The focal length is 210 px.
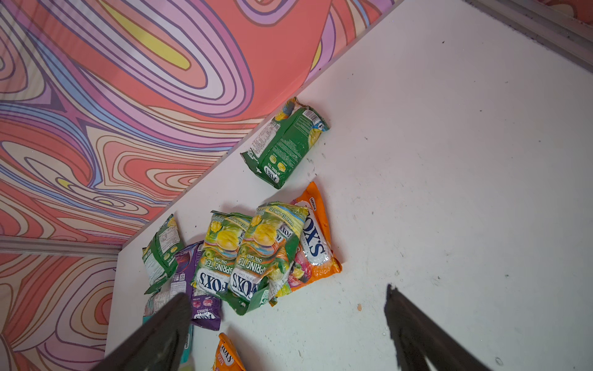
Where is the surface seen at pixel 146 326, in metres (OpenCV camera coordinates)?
(-0.049, 0.047, 0.073)

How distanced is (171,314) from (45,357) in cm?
89.5

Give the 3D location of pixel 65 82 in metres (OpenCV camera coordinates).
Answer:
(-0.391, -0.171, 0.368)

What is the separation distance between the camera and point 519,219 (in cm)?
21.1

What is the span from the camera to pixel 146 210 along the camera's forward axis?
2.265 ft

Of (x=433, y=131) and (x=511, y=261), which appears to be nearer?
(x=511, y=261)

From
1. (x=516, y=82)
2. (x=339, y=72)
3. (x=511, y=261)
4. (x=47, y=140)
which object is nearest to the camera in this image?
(x=511, y=261)

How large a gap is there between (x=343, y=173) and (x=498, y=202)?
7.15 inches

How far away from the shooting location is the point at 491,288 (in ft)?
0.69

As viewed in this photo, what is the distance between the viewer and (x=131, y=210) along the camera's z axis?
67.2 cm

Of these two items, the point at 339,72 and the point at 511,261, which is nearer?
the point at 511,261

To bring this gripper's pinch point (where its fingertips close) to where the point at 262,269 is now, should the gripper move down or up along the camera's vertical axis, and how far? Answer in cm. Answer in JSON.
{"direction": "down", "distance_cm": 6.1}

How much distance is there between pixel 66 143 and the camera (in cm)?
45.1

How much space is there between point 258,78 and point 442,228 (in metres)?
0.41

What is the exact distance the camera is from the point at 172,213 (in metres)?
0.63

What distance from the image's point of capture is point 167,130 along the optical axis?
0.49 m

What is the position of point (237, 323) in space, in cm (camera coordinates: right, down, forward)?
(-8.9, 23.4, 37.7)

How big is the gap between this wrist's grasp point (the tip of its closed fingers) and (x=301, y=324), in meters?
0.26

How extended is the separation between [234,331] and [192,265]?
0.15 meters

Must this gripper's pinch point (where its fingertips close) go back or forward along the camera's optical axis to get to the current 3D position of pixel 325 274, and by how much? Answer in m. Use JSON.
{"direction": "forward", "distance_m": 0.194}

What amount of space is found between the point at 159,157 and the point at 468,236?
2.064 feet

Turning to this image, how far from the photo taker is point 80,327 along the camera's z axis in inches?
25.84

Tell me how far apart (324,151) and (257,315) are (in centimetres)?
29.2

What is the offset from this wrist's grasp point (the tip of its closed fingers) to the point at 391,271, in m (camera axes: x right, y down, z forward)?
(0.132, 0.051, 0.166)

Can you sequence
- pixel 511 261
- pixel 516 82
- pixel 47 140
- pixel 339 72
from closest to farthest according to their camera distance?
pixel 511 261 < pixel 516 82 < pixel 339 72 < pixel 47 140

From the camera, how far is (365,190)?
0.31 m

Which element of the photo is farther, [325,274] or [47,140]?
[47,140]
